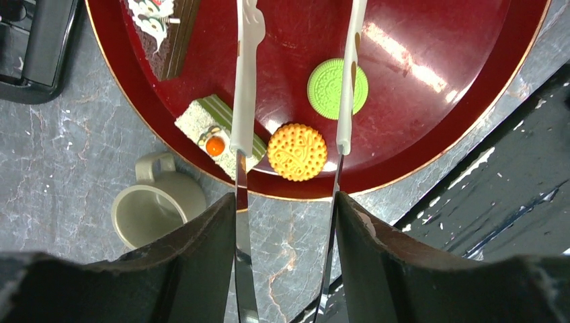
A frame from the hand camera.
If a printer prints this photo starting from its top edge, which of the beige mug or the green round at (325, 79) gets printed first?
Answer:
the green round
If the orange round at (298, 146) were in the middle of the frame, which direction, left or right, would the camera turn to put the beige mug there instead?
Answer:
left
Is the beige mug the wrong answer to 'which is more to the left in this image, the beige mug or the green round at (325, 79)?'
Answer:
no
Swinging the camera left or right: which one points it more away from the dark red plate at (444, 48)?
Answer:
left
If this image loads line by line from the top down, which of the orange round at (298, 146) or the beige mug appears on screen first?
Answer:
the orange round
